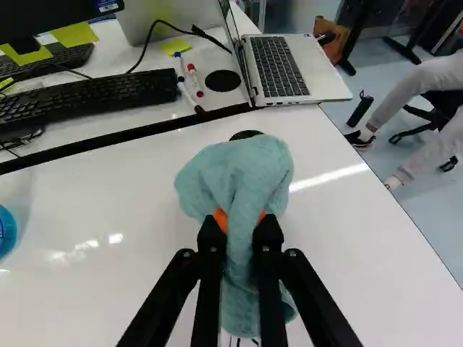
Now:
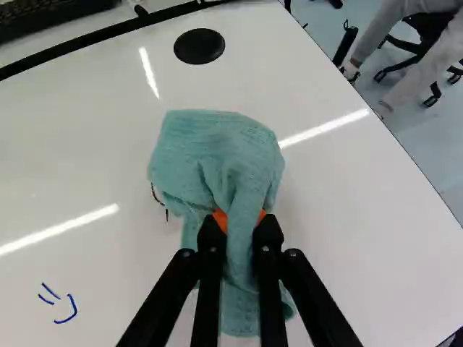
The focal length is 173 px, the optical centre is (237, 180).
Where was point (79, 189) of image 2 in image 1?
[132, 296]
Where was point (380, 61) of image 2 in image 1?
[395, 126]
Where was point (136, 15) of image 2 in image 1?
[194, 112]
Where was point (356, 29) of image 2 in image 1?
[371, 98]
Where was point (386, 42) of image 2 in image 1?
[402, 110]
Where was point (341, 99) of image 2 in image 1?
[389, 216]
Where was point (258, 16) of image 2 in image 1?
[303, 121]
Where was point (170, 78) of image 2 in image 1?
hidden
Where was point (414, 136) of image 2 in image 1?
[435, 202]
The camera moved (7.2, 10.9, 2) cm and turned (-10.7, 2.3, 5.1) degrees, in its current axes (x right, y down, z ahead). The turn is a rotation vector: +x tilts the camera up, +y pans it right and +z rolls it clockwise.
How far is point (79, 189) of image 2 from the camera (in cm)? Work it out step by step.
In image 1: (132, 296)
Lens distortion: small
Without the rotation = (132, 296) rotated by (10.7, -2.3, -5.1) degrees = (142, 264)
Parallax in y = 264 - 189 = 75 px
Pixels from centre = 264 - 180 = 84 px
Depth = (focal length * move down - pixels from centre * move ahead) / parallax = (173 * 10.9 - 84 * 2) / 75 = (1885.7 - 168) / 75 = 1717.7 / 75 = 22.9 cm
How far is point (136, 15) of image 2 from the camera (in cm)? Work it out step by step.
In image 1: (194, 112)
Lens distortion: too large to triangulate
Depth ≈ 33.0 cm
